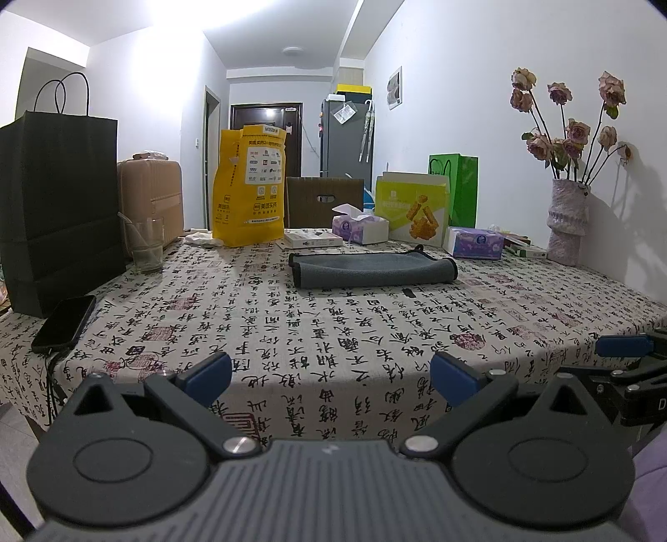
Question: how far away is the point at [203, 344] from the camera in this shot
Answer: about 0.318 m

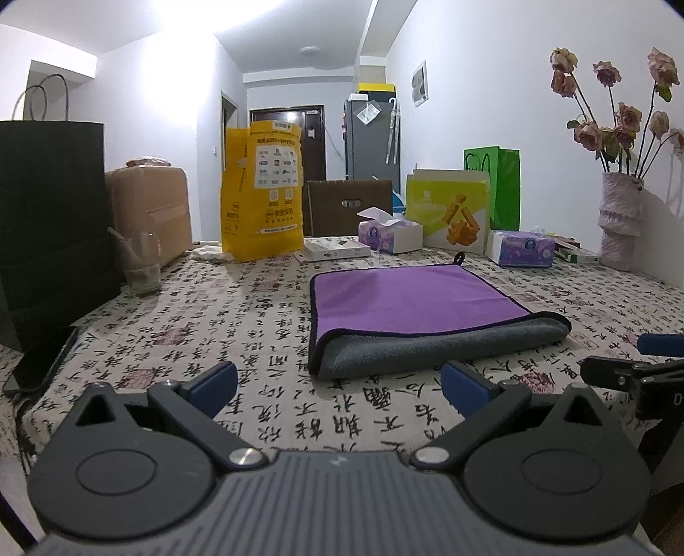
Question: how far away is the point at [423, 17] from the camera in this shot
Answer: about 1.784 m

